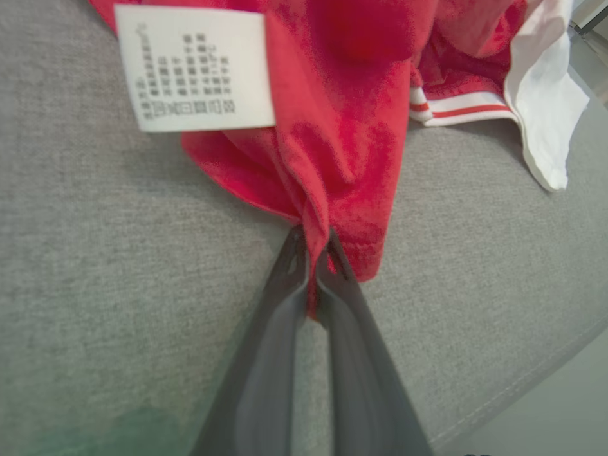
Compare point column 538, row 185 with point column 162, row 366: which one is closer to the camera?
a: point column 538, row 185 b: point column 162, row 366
b
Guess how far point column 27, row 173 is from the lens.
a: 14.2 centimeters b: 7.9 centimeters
b
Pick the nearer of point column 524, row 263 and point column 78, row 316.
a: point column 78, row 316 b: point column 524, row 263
a
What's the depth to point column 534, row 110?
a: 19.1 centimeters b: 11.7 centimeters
a
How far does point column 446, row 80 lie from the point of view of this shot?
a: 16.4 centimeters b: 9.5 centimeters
a
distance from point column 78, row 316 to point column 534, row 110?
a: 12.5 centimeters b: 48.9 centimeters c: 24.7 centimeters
c
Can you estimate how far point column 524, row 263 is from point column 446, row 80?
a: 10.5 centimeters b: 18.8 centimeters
a
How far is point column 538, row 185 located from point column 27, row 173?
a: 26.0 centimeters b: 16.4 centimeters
a
